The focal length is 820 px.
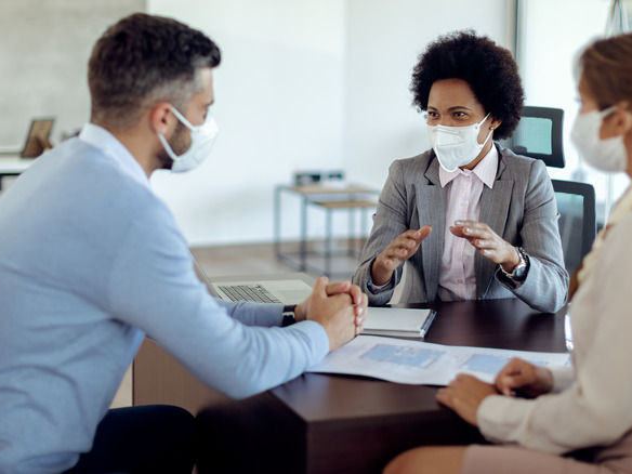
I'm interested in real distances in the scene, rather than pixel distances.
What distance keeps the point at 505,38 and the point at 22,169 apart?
3756 mm

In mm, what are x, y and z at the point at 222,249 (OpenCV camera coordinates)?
(-781, 104, 6853)

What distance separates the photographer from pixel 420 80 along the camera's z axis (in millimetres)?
2372

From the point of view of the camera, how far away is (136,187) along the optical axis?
1.30 metres

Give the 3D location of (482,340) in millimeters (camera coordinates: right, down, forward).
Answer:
(334, 208, 1640)

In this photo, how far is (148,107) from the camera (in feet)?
4.61

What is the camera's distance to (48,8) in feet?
21.0

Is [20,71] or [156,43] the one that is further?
[20,71]

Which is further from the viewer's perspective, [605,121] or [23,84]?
[23,84]

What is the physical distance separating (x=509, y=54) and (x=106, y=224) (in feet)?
4.75

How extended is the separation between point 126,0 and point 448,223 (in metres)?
5.06

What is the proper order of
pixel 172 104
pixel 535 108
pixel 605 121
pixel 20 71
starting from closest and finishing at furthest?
pixel 605 121
pixel 172 104
pixel 535 108
pixel 20 71

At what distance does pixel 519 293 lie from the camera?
1894 millimetres

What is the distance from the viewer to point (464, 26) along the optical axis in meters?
6.55

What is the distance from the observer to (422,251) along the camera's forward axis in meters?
2.19

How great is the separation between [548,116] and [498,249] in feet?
2.65

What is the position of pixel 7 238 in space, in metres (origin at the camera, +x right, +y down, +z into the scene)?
(-0.49, 0.00, 1.30)

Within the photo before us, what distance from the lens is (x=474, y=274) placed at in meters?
2.18

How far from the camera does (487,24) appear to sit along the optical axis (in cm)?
640

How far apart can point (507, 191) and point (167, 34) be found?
1112 millimetres

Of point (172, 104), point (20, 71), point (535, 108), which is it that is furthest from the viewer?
point (20, 71)

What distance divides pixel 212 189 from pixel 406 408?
5.63 metres

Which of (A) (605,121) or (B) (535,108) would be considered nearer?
(A) (605,121)
